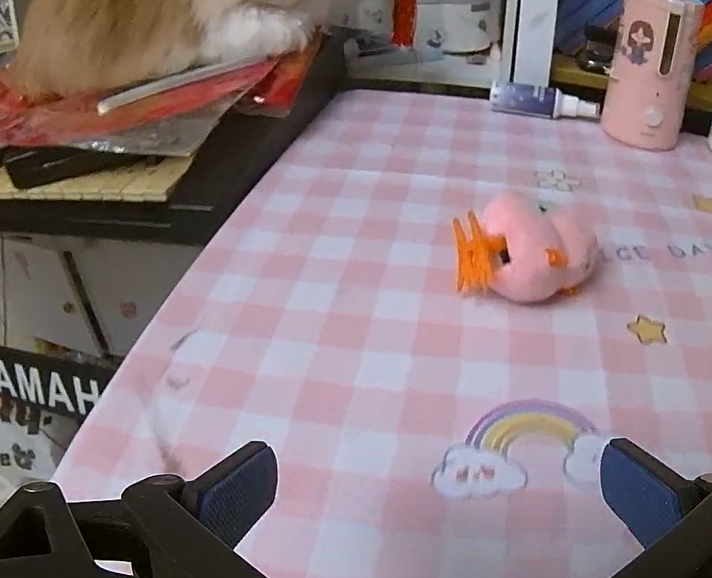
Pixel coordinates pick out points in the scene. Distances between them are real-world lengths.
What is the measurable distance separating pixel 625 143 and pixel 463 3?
324mm

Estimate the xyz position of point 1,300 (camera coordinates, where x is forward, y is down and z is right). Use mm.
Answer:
(1162, 19, -845)

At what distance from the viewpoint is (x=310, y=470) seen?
0.247 metres

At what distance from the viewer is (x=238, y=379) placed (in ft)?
0.962

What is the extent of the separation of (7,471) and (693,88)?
1391mm

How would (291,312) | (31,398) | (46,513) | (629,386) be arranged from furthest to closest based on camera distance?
1. (31,398)
2. (291,312)
3. (629,386)
4. (46,513)

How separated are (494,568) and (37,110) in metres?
0.544

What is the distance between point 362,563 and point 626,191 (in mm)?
375

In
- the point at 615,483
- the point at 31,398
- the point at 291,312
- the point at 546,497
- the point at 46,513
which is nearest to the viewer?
the point at 46,513

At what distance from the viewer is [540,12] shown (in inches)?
20.85

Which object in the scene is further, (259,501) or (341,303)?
(341,303)

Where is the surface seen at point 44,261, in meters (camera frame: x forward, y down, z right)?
(1.037, -0.060, -0.636)

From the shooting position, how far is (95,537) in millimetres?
85

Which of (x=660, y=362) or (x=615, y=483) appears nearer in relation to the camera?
(x=615, y=483)

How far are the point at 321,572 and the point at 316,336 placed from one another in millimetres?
137

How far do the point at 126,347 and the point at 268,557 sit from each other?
1071 mm

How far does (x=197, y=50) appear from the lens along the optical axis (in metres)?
0.508

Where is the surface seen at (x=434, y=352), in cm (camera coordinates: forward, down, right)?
(30.2, 3.4, 4.2)

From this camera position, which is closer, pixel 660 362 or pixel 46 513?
pixel 46 513

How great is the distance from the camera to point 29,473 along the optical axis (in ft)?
3.338

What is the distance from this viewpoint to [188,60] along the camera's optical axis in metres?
0.506

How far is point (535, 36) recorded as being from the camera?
21.52 inches

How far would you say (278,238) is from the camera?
0.395 meters
